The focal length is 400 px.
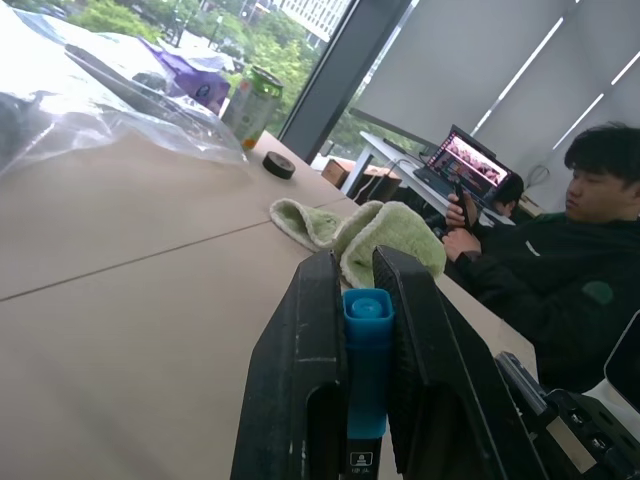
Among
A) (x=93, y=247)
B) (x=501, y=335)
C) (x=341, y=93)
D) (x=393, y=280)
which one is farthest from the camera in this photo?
(x=341, y=93)

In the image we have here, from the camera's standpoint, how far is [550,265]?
87.0 centimetres

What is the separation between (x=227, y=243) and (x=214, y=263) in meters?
0.039

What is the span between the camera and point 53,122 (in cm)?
31.7

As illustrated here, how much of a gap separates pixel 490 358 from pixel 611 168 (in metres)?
1.030

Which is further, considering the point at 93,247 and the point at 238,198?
the point at 238,198

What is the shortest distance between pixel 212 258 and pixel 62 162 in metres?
0.152

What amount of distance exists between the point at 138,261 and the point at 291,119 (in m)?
0.944

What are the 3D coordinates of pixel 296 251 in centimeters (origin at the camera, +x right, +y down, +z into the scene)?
(-2.7, 0.8, 43.5)

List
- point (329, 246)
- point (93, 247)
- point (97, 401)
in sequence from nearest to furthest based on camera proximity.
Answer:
point (97, 401), point (93, 247), point (329, 246)

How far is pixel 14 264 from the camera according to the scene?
235mm

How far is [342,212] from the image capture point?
61.2cm

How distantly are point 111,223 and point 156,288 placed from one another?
7.3 cm

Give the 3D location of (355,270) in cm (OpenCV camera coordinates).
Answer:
(3.7, 2.8, 43.3)

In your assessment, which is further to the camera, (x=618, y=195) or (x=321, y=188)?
(x=618, y=195)

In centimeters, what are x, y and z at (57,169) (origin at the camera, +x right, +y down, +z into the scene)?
(-21.9, -6.3, 32.5)

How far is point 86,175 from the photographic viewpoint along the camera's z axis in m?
0.340

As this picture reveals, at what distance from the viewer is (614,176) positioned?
869 mm

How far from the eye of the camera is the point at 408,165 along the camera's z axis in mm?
1246

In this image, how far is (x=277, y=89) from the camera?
536mm

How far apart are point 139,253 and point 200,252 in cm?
5.3

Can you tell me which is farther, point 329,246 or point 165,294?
point 329,246

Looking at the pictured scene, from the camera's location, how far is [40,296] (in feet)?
0.750
